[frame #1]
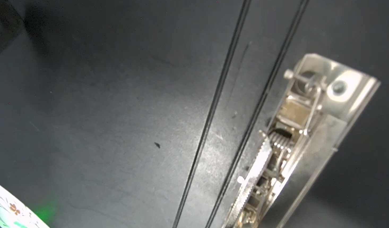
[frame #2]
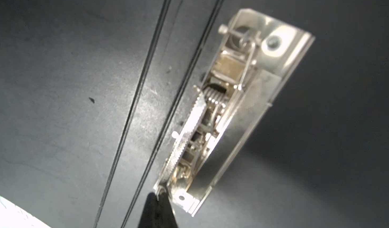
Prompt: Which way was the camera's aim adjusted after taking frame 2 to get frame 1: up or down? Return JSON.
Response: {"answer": "up"}

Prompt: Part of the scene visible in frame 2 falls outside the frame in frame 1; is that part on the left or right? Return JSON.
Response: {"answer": "right"}

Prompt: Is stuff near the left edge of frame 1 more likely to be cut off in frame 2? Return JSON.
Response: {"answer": "yes"}

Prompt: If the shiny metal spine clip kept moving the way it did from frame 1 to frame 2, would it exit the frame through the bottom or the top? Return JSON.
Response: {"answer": "the top"}

